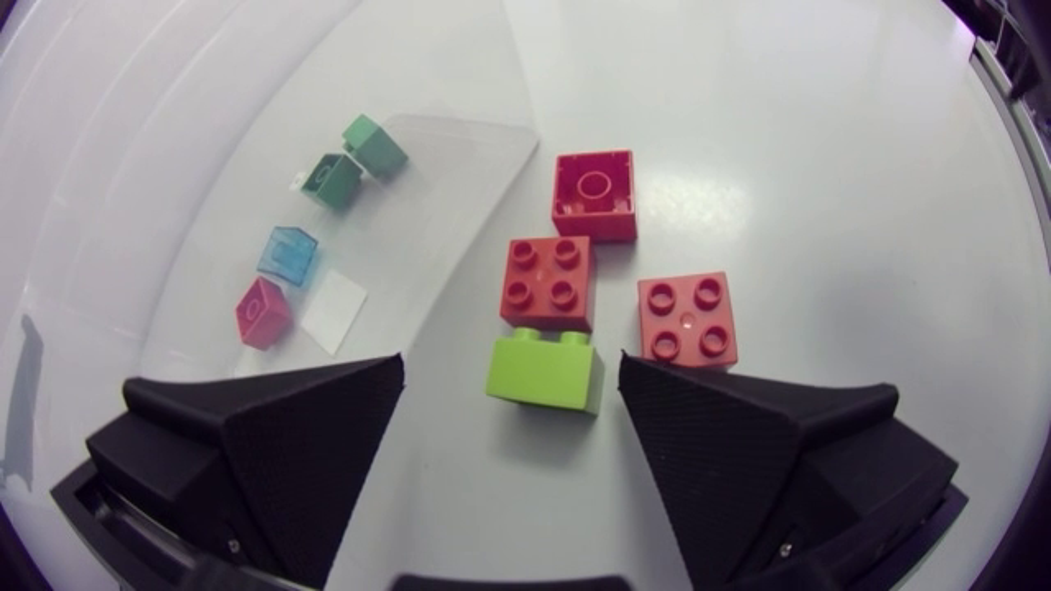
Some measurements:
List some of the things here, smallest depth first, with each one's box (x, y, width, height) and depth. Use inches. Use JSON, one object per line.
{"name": "red toy block", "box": [639, 273, 98, 95], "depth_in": 4.3}
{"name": "lime green toy block", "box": [486, 328, 115, 86], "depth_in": 4.3}
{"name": "red toy block", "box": [501, 236, 93, 96], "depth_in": 5.2}
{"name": "red toy block", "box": [552, 151, 85, 90], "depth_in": 5.8}

